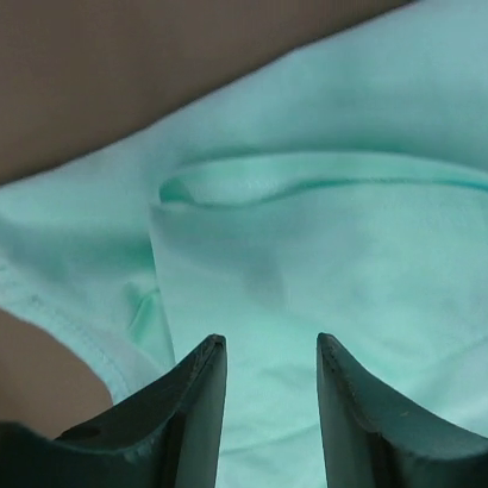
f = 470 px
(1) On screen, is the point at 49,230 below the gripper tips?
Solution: no
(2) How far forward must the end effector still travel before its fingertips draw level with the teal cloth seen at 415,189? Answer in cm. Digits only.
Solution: 6
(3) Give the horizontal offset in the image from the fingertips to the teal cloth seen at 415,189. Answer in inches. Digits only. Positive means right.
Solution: +2
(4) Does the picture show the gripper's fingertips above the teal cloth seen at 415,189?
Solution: no
